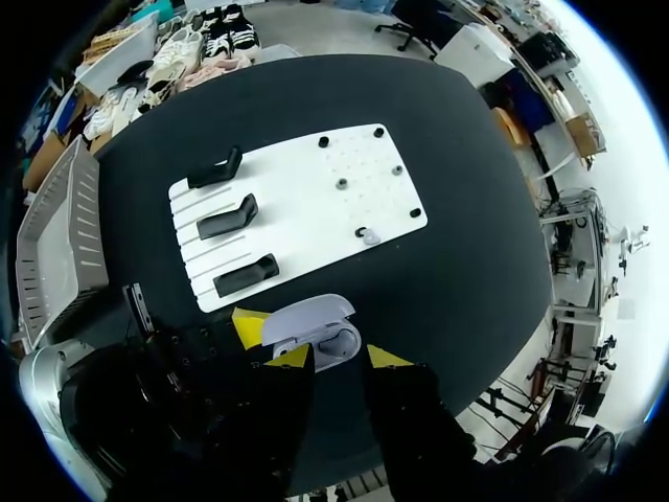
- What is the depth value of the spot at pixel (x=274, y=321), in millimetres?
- Roughly 99 millimetres.
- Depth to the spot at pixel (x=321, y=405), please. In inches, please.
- Roughly 9.5 inches.
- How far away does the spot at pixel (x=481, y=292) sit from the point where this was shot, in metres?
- Roughly 0.308 metres.
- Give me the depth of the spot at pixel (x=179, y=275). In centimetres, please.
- Roughly 20.8 centimetres.
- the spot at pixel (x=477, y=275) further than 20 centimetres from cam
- Yep.
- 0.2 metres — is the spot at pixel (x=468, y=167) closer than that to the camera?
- Nope.
